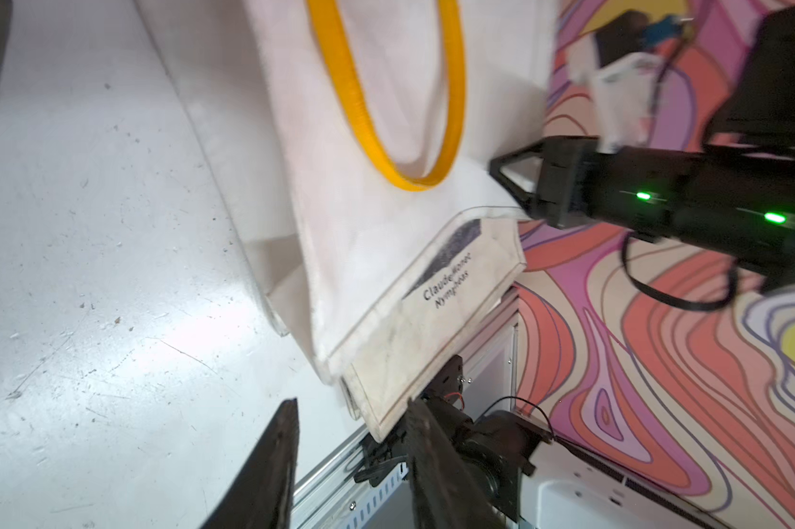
how much further forward from the jaw tips to the yellow handle near (439, 172)
[mm] Answer: 205 millimeters.
L/R offset to the yellow handle near (439, 172) from the tips in mm? Answer: 76 millimeters right.
